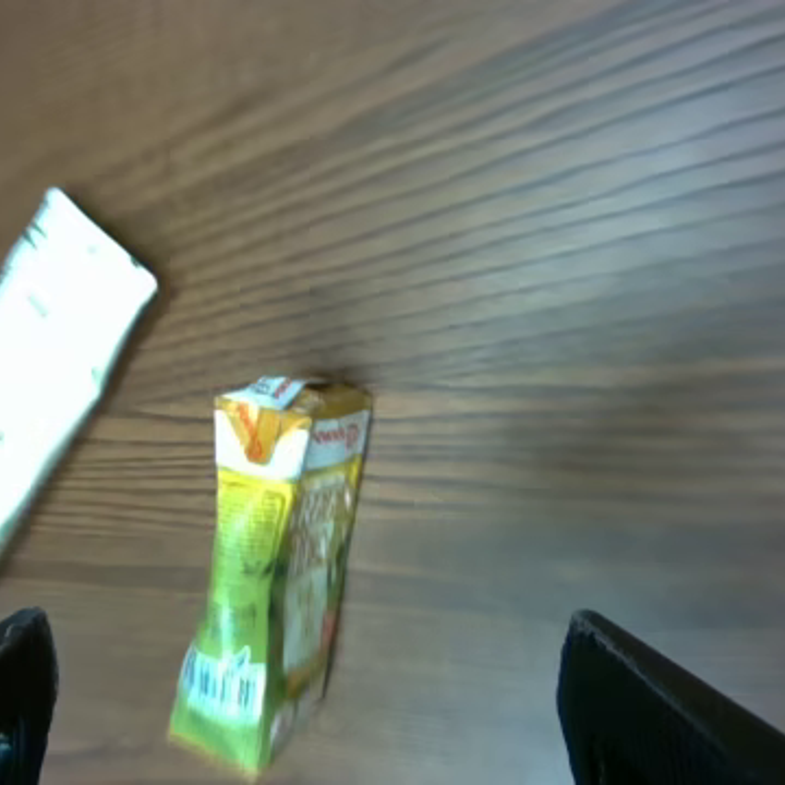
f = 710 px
Prompt: wrist cam: the barcode above or below the jaws' center line, how far
[cm] Number only. Count down as positive.
Response: +10.8

Prompt: what is distance of the barcode to the camera
[cm] Number only.
Response: 22.7

Prompt: Where does the barcode sit laterally compared with the fingertips? [cm] Number only. Use signs: + is right.
Response: -2.6

